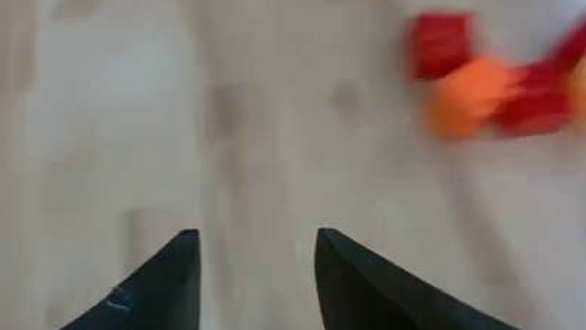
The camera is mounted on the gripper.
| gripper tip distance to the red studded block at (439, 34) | 0.198 m |
